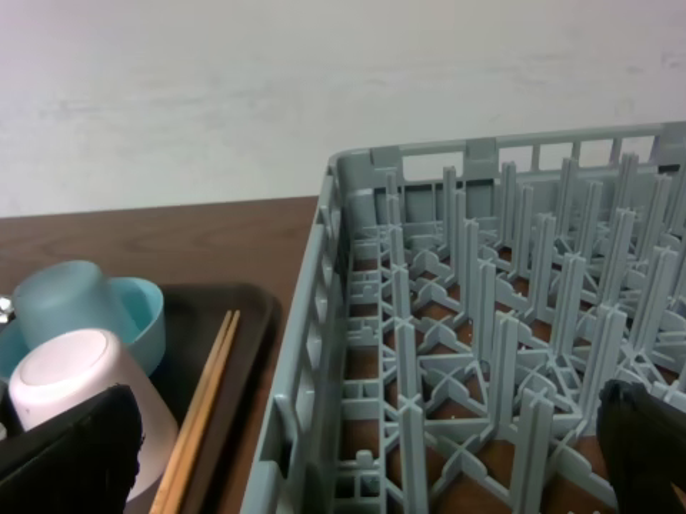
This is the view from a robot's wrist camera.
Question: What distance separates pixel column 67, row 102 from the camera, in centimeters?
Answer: 58.8 cm

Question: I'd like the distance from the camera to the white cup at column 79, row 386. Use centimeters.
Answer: 23.6 cm

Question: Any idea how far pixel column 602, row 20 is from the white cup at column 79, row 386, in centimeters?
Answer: 58.3 cm

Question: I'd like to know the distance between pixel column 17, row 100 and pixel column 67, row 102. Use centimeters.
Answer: 6.6 cm

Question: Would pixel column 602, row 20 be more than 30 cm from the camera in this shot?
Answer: yes

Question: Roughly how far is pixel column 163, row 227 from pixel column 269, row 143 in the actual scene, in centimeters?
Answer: 17.1 cm

